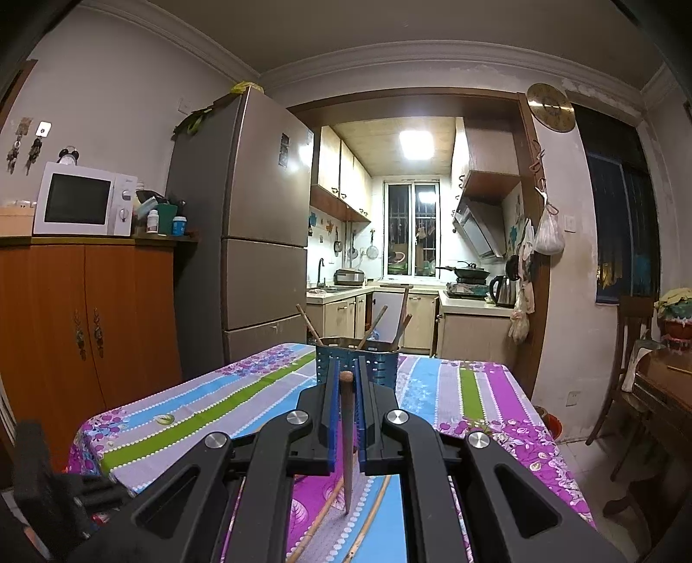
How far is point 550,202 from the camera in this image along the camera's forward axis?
3.426ft

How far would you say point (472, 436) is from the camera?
0.213ft

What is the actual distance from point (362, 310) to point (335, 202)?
112.7 centimetres

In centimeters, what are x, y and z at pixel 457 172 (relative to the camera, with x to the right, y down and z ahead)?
(106.9, -116.2, 216.7)

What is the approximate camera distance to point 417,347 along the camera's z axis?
3.07m

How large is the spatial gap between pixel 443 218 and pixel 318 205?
5.722ft

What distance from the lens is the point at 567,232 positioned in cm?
102.7

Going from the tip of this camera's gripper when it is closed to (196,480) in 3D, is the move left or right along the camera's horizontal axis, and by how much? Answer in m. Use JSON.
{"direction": "left", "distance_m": 0.038}

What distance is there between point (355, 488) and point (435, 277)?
3467 millimetres

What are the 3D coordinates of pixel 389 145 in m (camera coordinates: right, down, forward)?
(0.476, -1.591, 2.487)

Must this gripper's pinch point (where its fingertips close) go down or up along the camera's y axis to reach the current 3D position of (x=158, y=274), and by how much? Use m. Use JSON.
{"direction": "up", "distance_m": 0.119}

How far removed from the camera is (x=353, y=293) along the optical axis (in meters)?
2.43

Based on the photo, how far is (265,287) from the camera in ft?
3.65

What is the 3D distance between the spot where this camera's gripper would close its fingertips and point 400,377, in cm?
56.4

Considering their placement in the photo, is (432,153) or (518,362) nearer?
(518,362)

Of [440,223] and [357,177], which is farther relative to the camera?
[440,223]

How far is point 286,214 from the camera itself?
1203 mm

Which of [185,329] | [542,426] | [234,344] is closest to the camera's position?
[542,426]

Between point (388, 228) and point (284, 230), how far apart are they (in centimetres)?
265.3

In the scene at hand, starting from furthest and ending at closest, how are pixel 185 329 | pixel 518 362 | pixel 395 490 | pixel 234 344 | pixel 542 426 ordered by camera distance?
pixel 518 362 → pixel 185 329 → pixel 234 344 → pixel 542 426 → pixel 395 490

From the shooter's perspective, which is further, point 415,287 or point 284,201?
point 415,287

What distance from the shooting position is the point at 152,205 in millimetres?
782

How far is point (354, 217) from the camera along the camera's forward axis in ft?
10.70

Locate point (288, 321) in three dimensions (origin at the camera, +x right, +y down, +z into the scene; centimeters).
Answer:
(-27.5, 12.8, 127.9)

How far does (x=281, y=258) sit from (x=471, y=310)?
44.79 inches

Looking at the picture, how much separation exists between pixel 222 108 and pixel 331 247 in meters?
2.38

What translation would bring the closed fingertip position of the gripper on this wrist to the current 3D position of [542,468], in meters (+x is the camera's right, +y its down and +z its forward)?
(0.281, 0.211, 0.110)
